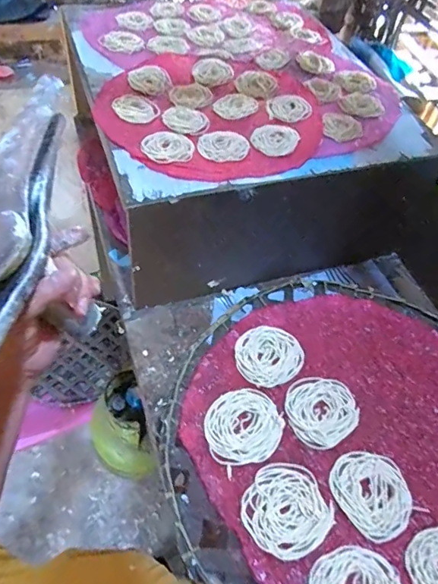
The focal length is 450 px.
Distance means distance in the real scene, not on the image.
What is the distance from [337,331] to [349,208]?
29.2cm

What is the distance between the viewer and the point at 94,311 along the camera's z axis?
0.36 metres

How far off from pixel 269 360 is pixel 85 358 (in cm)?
116.5

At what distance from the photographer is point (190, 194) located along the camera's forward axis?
1.972 feet

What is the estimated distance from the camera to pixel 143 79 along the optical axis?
748 mm

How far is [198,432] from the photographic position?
0.44 m

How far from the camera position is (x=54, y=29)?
1.05m

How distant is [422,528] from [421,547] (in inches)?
0.68

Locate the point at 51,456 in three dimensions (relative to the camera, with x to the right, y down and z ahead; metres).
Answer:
(-0.486, 0.478, 1.331)

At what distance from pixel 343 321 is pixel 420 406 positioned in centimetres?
12.2

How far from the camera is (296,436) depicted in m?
0.45

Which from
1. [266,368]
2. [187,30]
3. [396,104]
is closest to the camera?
[266,368]

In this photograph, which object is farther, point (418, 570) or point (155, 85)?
point (155, 85)

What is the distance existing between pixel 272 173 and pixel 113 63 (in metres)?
0.38

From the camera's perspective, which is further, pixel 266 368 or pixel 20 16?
pixel 20 16

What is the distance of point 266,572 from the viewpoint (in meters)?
0.37

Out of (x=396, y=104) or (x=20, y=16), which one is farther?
(x=20, y=16)

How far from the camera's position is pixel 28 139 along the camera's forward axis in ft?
1.08

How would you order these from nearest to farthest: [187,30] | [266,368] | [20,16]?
[266,368] < [187,30] < [20,16]

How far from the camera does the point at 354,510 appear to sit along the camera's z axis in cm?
40.7

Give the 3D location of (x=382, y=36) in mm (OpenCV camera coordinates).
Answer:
(419, -652, 1144)

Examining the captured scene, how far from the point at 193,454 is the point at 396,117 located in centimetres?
63.7

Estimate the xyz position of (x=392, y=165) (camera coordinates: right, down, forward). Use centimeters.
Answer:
(26.6, -19.4, 69.1)
